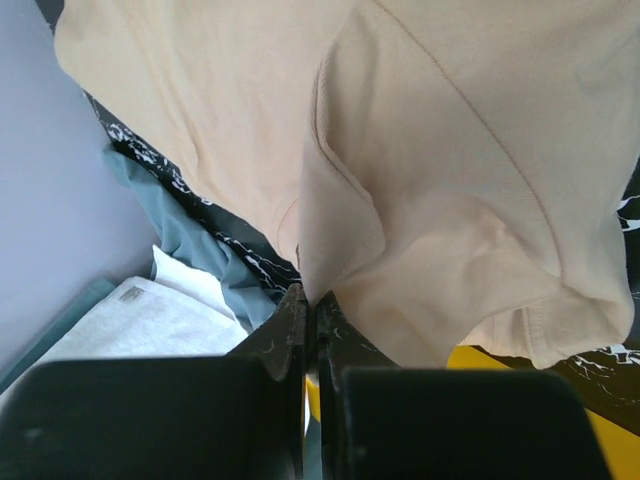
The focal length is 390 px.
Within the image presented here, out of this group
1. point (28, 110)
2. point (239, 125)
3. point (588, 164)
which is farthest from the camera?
point (28, 110)

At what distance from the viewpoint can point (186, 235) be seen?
0.488 meters

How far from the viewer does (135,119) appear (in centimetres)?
41.8

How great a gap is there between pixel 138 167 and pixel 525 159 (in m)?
0.465

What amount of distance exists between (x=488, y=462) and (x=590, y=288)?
191 millimetres

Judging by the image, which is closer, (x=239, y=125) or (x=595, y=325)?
(x=595, y=325)

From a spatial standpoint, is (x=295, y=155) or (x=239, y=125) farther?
(x=239, y=125)

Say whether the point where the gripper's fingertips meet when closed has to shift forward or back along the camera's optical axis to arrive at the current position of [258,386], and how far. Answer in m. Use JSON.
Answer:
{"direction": "back", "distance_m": 0.109}

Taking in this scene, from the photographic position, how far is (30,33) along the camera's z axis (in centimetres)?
43.0

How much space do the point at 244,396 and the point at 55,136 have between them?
22.30 inches

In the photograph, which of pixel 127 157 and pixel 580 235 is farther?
pixel 127 157

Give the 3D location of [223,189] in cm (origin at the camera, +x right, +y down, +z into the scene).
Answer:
(-9.9, -5.5, 39.3)

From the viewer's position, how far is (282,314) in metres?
0.110

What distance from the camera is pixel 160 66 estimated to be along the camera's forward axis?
1.101ft

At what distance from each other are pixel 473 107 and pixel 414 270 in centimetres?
8.0

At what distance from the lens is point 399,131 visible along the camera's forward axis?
18.3 cm

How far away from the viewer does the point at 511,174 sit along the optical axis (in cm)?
17.9

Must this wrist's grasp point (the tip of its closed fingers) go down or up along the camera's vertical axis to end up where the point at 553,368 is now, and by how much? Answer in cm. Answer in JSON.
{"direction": "down", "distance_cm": 6.7}

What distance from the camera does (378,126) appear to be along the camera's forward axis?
18.3 centimetres

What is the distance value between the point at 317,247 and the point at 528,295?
12.3 cm

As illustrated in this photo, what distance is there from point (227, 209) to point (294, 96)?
183 mm

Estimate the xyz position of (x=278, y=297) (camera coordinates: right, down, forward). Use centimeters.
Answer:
(-5.1, 6.3, 46.1)

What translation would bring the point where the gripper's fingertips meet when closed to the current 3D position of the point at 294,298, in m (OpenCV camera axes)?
(-0.007, -0.002, -0.024)

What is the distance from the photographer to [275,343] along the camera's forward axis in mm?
88

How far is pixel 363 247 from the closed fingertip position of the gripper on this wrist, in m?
0.027

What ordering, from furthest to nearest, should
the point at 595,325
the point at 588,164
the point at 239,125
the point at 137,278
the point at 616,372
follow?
the point at 137,278
the point at 239,125
the point at 616,372
the point at 595,325
the point at 588,164

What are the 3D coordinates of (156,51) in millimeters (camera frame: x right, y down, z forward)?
(-139, -162, 325)
